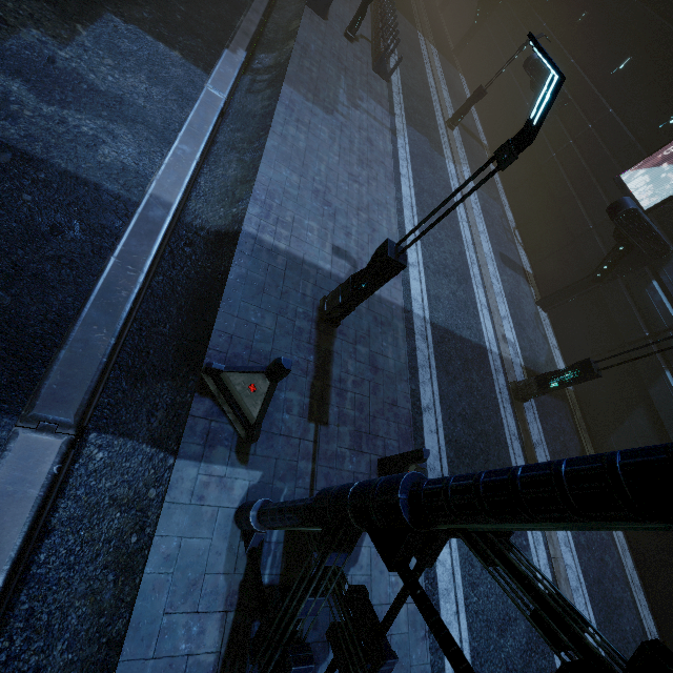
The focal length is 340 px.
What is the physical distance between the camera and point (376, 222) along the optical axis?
440 inches

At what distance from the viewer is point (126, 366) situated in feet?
20.1

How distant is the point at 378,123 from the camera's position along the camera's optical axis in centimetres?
1474

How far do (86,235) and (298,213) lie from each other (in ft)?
15.7

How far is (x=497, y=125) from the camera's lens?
2423cm

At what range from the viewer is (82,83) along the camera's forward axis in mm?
8297

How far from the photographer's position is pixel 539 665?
23.6 ft

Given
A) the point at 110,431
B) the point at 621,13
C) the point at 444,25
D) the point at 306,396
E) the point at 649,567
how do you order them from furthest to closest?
1. the point at 444,25
2. the point at 621,13
3. the point at 649,567
4. the point at 306,396
5. the point at 110,431

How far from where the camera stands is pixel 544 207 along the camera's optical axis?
61.2 ft

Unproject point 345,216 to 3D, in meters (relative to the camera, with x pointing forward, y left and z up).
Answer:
(10.29, -0.27, 3.68)

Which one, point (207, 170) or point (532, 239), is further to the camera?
point (532, 239)

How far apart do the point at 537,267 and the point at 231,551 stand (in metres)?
18.9

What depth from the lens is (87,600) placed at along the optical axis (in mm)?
4406

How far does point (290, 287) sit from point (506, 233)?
15.2m

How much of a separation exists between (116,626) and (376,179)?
13.2 m

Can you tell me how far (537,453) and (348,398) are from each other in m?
7.39

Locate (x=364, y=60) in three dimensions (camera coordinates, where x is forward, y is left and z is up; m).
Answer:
(17.22, -1.43, 14.12)

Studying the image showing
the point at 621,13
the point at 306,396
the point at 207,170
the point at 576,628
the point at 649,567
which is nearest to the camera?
the point at 576,628

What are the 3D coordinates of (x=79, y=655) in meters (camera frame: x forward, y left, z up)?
(4.11, 3.14, -3.90)

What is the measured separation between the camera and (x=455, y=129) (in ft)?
69.7

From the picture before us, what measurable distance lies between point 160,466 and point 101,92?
941 cm

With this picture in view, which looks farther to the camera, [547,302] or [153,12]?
[547,302]

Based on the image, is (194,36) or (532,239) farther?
(532,239)
